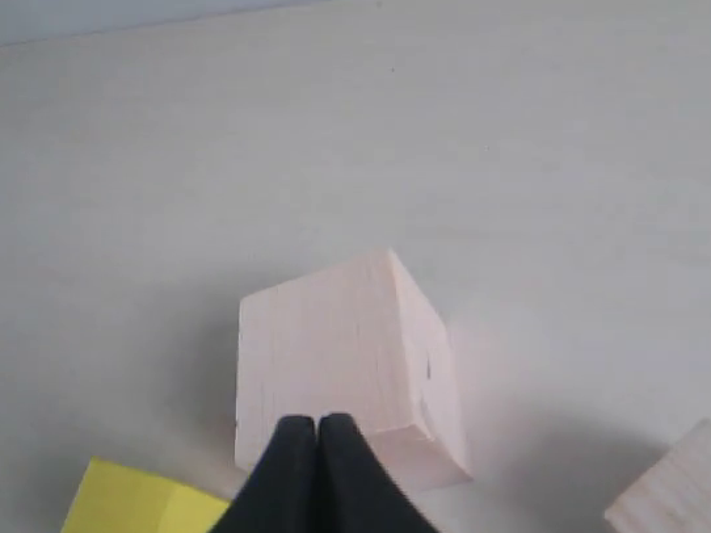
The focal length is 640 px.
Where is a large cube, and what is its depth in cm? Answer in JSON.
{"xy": [346, 338], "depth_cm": 27.3}
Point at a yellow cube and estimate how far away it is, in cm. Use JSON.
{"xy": [134, 521], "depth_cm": 30.7}
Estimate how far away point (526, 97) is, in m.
0.389
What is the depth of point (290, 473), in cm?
9.3
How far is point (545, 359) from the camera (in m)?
0.310
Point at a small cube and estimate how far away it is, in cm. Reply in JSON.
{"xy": [670, 519], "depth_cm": 21.3}
